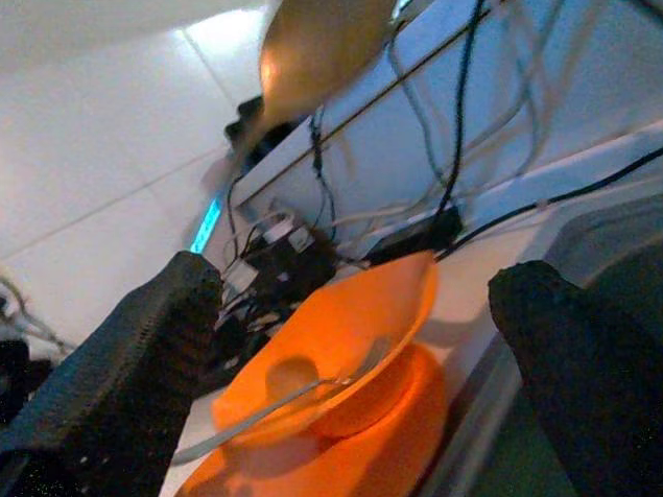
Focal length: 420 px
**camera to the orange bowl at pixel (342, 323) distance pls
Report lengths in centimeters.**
Roughly 37.6 cm.

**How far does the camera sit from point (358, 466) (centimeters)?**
Roughly 25.2 cm.

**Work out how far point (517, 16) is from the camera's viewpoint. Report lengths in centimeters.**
Roughly 35.0 cm.

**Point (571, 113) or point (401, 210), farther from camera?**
Point (401, 210).

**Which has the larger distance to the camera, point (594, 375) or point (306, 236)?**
Point (306, 236).

